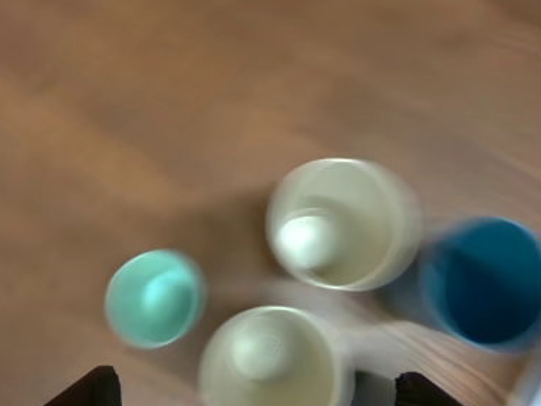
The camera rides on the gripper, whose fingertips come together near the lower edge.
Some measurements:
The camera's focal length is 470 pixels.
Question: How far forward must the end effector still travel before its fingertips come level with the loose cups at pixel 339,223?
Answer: 340 millimetres

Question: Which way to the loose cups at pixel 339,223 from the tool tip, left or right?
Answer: right

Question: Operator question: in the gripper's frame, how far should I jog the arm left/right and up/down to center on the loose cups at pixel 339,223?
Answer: right 75 millimetres / down 128 millimetres

